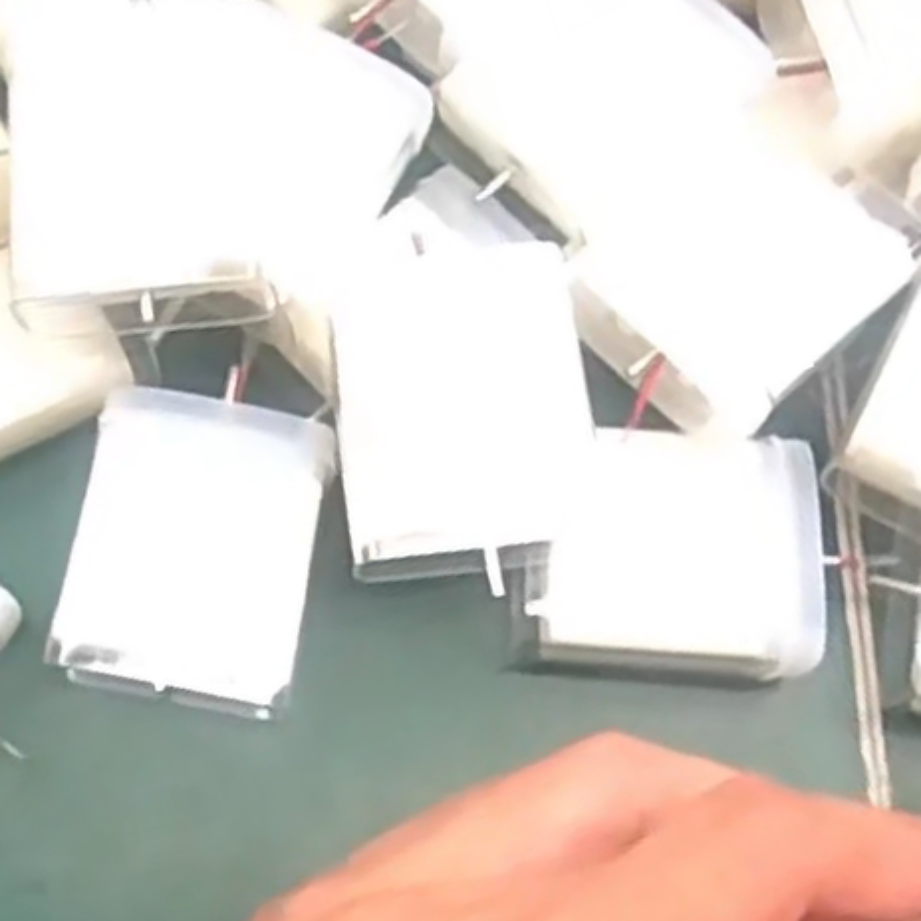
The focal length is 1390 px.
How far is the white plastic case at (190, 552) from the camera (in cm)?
24.5
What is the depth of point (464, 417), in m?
0.227
